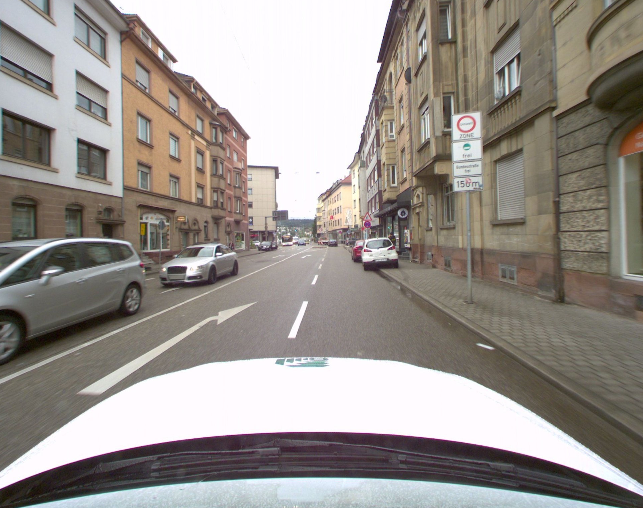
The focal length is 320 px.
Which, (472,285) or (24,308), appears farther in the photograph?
(472,285)

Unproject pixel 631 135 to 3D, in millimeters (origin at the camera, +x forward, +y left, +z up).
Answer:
(5621, -5038, 1936)

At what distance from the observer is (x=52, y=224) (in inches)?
526

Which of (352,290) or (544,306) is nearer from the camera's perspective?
(544,306)

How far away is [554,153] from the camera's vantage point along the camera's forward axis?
23.3 feet

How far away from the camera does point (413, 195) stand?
62.5 ft

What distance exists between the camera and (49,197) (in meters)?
13.1

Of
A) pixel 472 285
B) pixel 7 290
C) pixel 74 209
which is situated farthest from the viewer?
pixel 74 209

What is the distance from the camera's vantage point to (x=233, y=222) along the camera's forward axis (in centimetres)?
3928

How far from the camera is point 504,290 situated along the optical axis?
348 inches

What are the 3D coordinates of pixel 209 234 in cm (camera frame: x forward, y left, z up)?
(3169, 1136, 192)

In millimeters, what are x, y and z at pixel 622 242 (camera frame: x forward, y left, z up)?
(5994, -5125, 219)

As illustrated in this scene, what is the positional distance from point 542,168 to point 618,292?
297 cm

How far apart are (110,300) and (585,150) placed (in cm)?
931

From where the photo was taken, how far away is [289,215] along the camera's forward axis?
2225 inches

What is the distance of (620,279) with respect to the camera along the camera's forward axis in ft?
19.6

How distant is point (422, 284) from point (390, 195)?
14.1 meters

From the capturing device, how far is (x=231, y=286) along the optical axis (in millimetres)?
10574

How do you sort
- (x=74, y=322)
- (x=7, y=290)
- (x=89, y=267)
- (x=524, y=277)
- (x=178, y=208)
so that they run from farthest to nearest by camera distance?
1. (x=178, y=208)
2. (x=524, y=277)
3. (x=89, y=267)
4. (x=74, y=322)
5. (x=7, y=290)

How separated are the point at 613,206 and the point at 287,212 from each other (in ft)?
171

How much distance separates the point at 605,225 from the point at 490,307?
7.74 ft

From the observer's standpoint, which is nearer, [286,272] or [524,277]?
[524,277]

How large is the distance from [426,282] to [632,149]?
5.97m
